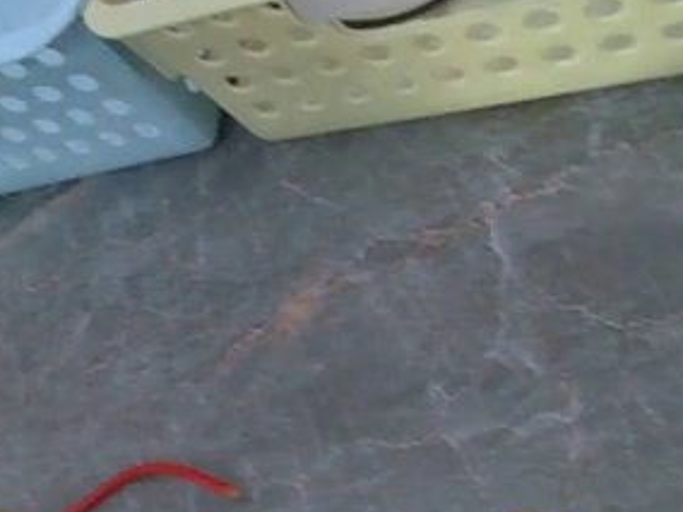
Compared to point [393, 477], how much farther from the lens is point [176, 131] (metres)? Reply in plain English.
About 0.056m further away.
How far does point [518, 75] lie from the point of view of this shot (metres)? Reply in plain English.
I'd estimate 0.254m.
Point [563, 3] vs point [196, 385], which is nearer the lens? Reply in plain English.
Point [563, 3] is the nearer one.
